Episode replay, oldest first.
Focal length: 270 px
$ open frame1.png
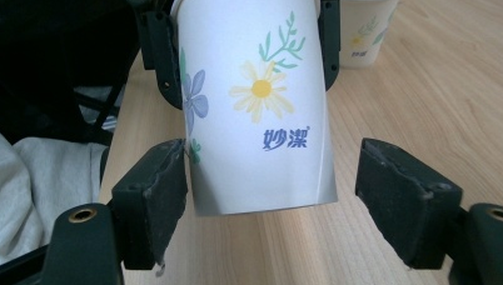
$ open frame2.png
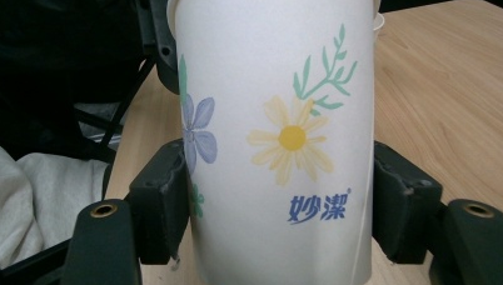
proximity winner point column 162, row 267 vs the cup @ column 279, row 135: the cup @ column 279, row 135
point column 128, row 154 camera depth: 30 cm
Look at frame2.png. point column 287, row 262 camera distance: 7 cm
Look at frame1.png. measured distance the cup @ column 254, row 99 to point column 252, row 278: 14 cm
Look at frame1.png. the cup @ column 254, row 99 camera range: 9 cm
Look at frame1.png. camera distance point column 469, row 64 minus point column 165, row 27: 18 cm
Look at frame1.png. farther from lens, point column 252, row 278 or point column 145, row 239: point column 252, row 278
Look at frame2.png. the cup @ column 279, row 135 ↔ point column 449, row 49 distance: 43 cm
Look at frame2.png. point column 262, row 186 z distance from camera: 7 cm
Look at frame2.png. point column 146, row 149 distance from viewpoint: 30 cm
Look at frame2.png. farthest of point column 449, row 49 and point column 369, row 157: point column 449, row 49
